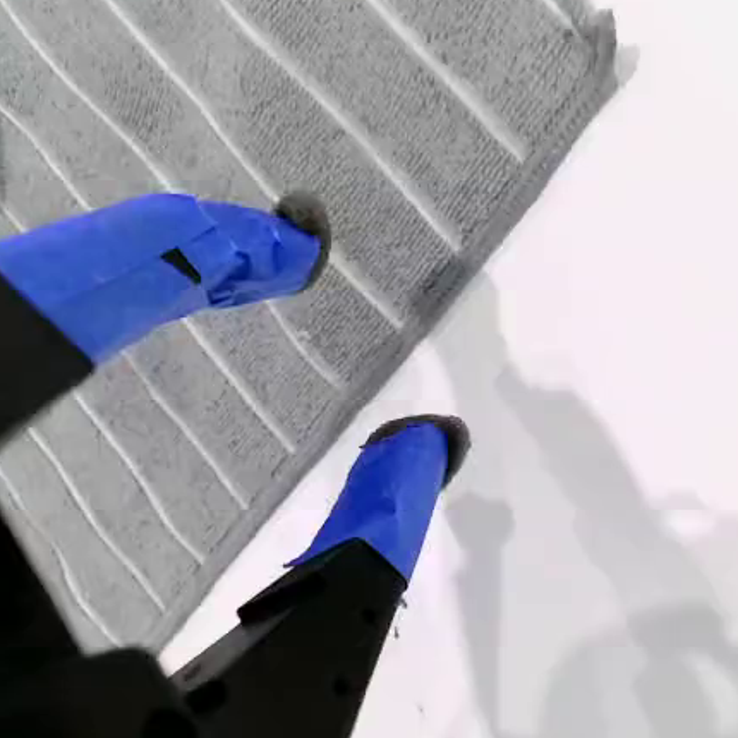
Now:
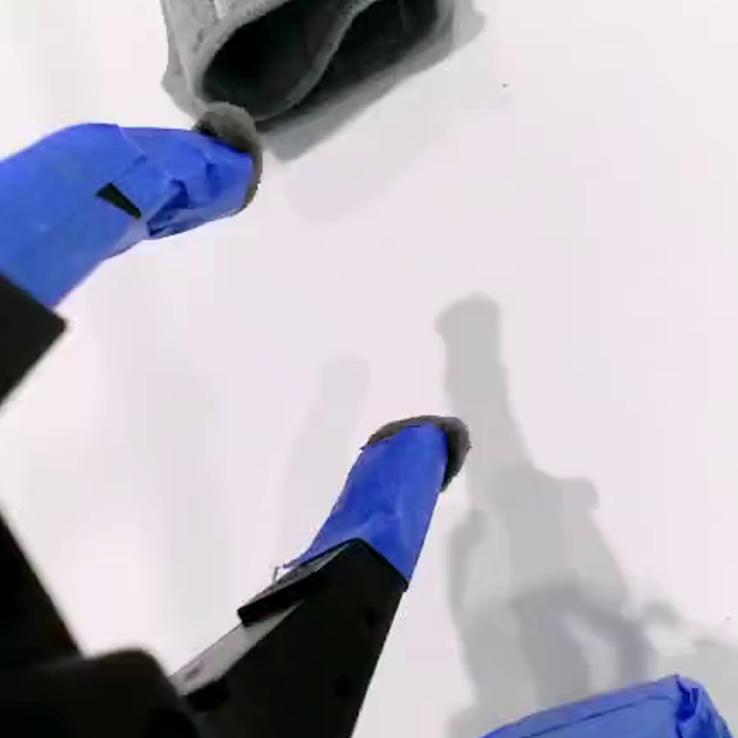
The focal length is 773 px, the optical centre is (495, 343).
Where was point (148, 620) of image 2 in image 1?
out of view
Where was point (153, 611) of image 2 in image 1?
out of view
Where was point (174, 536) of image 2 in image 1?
out of view
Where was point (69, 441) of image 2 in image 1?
out of view
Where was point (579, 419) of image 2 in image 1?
out of view
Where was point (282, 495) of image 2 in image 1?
out of view
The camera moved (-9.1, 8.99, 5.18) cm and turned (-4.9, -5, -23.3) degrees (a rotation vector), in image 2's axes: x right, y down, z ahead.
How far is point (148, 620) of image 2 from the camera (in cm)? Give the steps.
In image 1: out of view, so can't triangulate
Depth by eye ≈ 26.8 cm
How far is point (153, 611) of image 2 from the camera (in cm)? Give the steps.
In image 1: out of view, so can't triangulate
Depth by eye ≈ 26.8 cm
